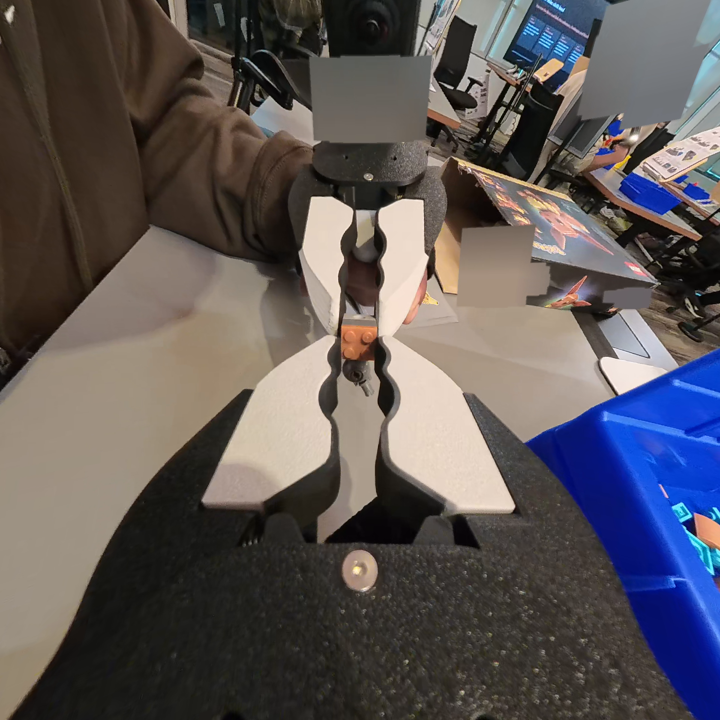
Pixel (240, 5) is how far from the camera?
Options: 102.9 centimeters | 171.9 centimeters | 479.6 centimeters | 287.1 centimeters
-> 171.9 centimeters
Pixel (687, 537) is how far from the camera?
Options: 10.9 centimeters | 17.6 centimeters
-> 10.9 centimeters
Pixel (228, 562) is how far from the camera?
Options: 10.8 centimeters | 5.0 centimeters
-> 5.0 centimeters
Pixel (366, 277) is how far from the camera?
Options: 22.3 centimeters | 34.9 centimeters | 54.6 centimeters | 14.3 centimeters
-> 22.3 centimeters
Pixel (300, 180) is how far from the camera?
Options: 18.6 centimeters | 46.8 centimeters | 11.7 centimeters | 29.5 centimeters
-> 18.6 centimeters
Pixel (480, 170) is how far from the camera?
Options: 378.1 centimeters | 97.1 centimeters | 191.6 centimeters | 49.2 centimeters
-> 49.2 centimeters
